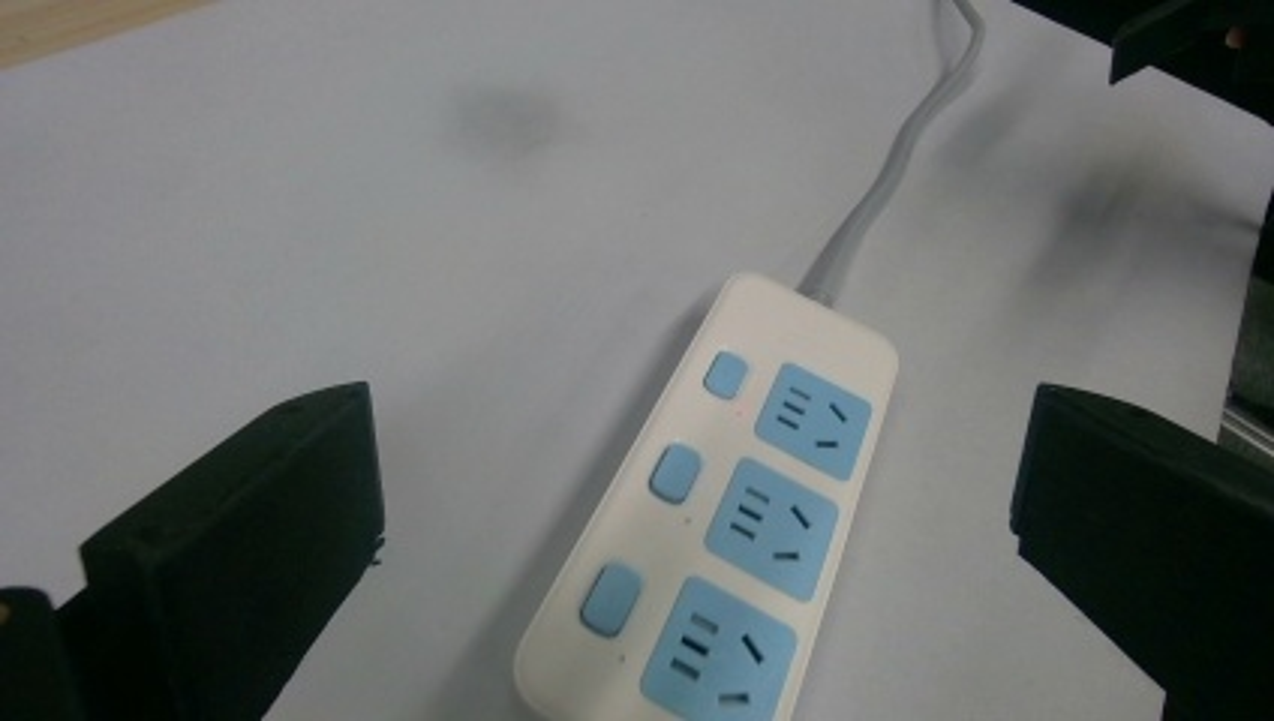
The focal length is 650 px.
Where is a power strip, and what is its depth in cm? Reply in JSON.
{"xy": [722, 527], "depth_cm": 19.3}
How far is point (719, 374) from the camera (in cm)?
22.2
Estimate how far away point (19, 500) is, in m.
0.192
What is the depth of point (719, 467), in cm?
20.3
